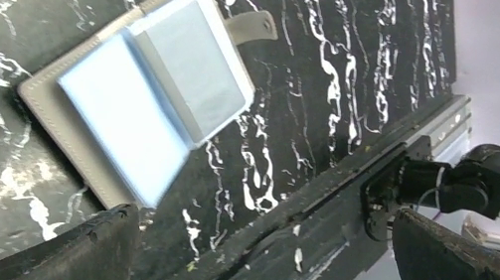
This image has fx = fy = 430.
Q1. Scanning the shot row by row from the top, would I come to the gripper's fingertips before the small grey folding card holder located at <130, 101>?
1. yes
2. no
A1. 2. no

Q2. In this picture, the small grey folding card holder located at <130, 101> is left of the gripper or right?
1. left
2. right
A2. 1. left

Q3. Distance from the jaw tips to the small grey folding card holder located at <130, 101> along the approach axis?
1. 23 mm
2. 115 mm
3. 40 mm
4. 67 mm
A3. 2. 115 mm

